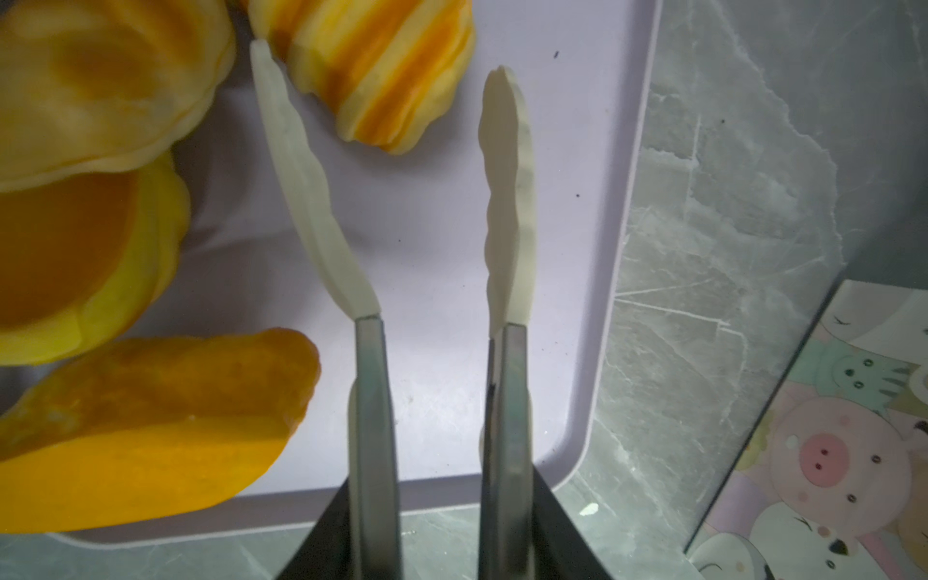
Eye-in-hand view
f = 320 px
L/R offset to the tray @ 411,202 from the tips? Answer: Roughly 1.4 centimeters left.
Looking down the gripper's axis, how far ahead of the tips is the tray @ 411,202? Answer: Still 8.7 centimeters.
